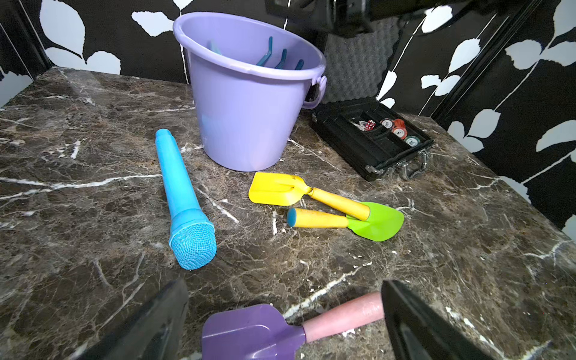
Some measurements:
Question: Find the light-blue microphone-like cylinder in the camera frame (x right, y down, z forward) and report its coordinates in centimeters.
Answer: (-9.5, 6.5, 21.3)

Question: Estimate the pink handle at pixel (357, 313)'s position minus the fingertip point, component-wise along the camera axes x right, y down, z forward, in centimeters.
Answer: (8.1, 9.2, 12.6)

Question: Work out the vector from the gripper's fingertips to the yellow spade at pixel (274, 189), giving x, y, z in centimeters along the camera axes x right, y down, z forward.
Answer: (-1.3, -2.9, 22.2)

